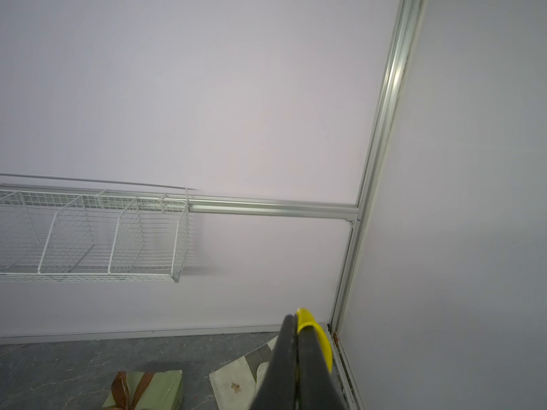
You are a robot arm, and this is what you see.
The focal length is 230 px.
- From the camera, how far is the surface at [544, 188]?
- The camera is 25.0 cm from the surface at [544, 188].
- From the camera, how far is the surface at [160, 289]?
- The camera is 68.6 cm from the surface at [160, 289].
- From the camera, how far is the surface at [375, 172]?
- The camera is 58.3 cm from the surface at [375, 172].
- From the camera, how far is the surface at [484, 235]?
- The camera is 31.7 cm from the surface at [484, 235].
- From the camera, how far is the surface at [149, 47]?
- The camera is 48.8 cm from the surface at [149, 47].
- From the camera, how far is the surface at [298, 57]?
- The camera is 50.7 cm from the surface at [298, 57].
